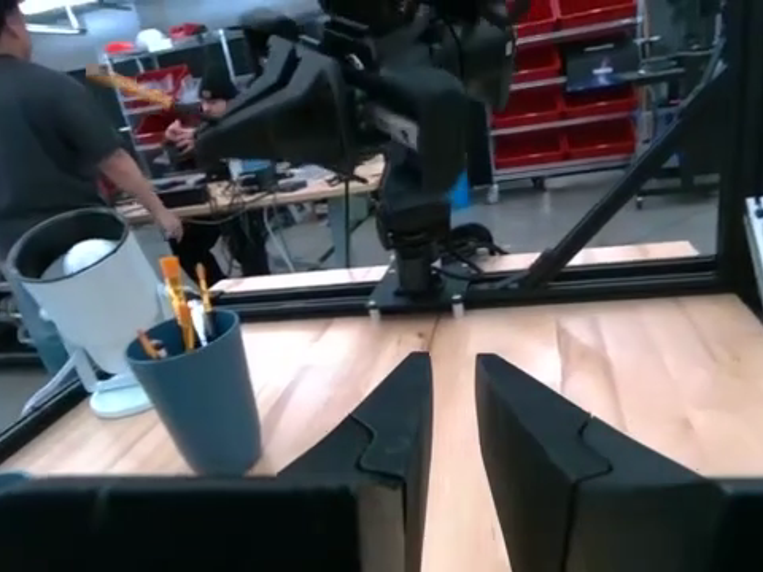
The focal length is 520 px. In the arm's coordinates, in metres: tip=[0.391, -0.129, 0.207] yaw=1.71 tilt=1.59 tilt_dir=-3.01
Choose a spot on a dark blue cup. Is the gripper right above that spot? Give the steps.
Dark blue cup: at (197, 390)
Spot straight below the gripper: below the image
Gap right in the image: about -0.176 m
Gap up in the image: about 0.232 m
Image right, in the arm's axes = (cos(yaw), sin(yaw)) = (cos(1.71), sin(1.71)) = (-0.139, 0.990)
Image up, in the arm's axes = (-sin(yaw), cos(yaw)) = (-0.990, -0.139)
Move = gap right * image right + gap up * image up = -0.176 * (-0.139, 0.990) + 0.232 * (-0.990, -0.139) = (-0.205, -0.206) m
Target = tip + move = (0.391, -0.129) + (-0.205, -0.206) = (0.186, -0.335) m
Length of the move = sqrt((-0.205)^2 + (-0.206)^2) = 0.291 m
Lined up (within 0.02 m)? 0.291 >= 0.02, so no
